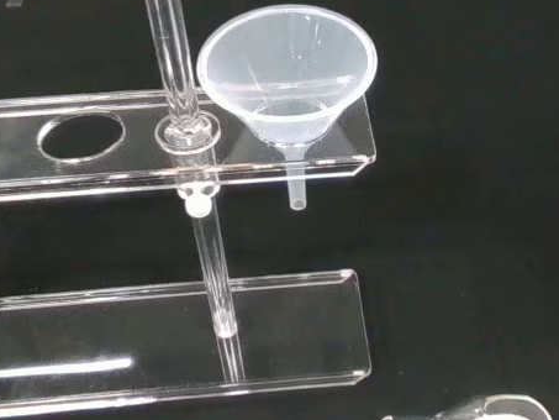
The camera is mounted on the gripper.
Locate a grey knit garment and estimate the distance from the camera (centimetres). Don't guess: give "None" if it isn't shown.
None

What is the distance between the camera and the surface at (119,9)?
89.1 cm.

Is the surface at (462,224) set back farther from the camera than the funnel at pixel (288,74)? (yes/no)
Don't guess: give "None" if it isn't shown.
Yes.

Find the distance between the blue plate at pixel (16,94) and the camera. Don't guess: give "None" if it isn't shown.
None

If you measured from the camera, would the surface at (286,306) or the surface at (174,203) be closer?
The surface at (286,306).

